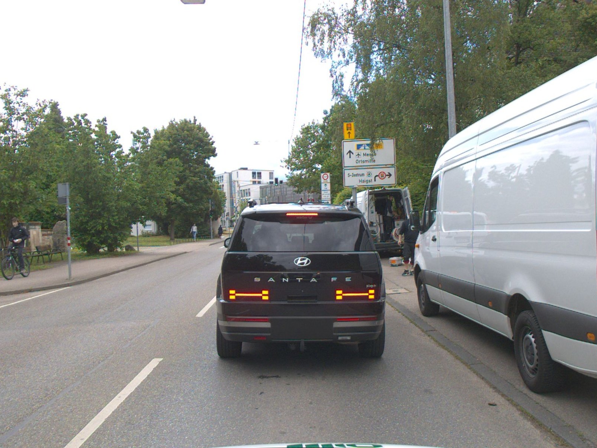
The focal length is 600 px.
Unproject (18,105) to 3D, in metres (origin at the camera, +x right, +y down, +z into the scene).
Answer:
(-9.96, -4.01, 21.52)

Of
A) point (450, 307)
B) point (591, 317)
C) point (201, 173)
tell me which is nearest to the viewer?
point (591, 317)

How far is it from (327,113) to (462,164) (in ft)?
188

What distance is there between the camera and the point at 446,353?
709 cm

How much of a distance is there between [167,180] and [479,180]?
98.7ft

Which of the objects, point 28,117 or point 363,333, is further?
point 28,117

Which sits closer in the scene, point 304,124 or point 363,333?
point 363,333

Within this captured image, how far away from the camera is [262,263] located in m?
6.00

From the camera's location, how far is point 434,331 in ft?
27.5

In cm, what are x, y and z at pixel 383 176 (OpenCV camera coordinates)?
(323, -171, 2283)

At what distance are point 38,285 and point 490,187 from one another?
49.2 feet

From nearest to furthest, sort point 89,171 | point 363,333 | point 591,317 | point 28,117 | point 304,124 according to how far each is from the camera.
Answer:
1. point 591,317
2. point 363,333
3. point 28,117
4. point 89,171
5. point 304,124

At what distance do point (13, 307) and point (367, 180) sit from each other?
44.4ft

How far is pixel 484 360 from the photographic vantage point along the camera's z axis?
656 cm

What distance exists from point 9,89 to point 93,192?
36.7ft

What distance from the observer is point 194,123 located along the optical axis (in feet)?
200

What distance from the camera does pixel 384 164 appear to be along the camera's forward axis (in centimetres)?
2280

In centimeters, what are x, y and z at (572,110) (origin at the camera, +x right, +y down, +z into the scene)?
(210, -83, 460)

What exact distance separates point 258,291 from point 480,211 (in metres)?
2.62

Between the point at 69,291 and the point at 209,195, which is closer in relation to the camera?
the point at 69,291

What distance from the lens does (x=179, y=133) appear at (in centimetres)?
5907

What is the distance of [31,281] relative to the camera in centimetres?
1888

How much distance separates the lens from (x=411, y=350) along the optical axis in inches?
292
